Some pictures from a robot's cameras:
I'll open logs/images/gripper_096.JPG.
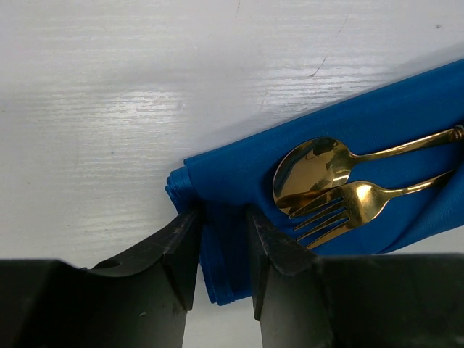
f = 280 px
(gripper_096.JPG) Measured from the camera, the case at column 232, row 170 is 5 inches away.
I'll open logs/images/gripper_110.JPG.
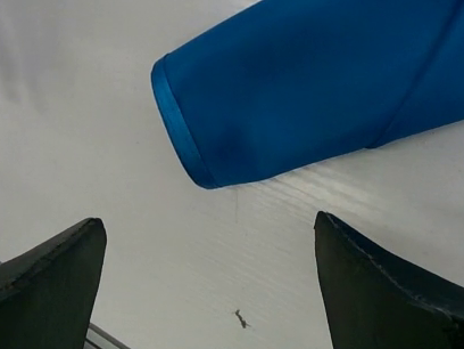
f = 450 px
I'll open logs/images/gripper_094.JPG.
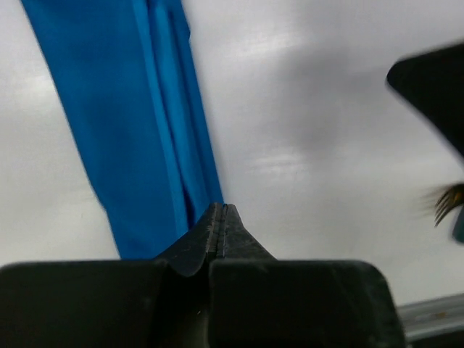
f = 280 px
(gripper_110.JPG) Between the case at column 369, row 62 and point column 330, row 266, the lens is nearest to point column 330, row 266.
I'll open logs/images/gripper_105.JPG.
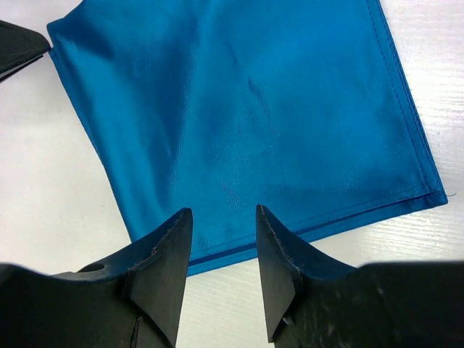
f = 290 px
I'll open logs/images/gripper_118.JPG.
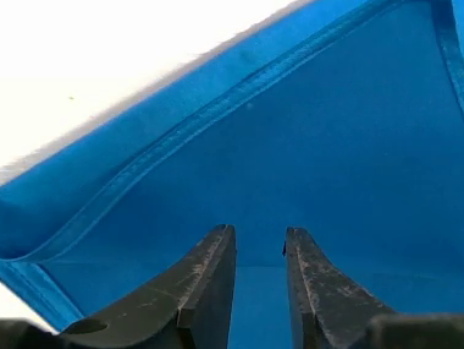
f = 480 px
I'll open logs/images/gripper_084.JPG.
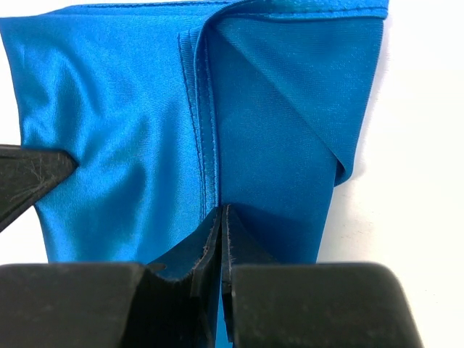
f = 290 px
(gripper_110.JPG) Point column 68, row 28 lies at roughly 12 inches from the camera.
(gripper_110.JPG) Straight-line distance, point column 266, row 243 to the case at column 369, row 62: 5 inches.
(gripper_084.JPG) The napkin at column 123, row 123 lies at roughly 6 inches from the camera.
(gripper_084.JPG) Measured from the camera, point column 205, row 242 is 4 inches away.
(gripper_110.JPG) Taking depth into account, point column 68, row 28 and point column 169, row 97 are 5 inches apart.
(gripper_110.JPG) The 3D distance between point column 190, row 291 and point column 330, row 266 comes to 7 inches.
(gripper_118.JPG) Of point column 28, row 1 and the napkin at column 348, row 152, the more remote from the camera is the napkin at column 348, row 152.
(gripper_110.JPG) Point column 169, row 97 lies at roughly 9 inches from the camera.
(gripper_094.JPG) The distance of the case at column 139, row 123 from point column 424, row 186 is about 9 inches.
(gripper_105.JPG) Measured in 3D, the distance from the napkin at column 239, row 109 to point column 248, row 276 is 6 inches.
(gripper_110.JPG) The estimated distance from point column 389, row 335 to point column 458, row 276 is 6 inches.
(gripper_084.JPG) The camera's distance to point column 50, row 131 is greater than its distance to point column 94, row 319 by 5 inches.
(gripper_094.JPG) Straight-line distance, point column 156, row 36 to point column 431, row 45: 8 inches.
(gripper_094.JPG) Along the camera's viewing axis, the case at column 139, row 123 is 7 inches out.
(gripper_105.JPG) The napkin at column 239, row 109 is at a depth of 9 inches.
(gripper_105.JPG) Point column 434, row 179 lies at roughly 7 inches from the camera.
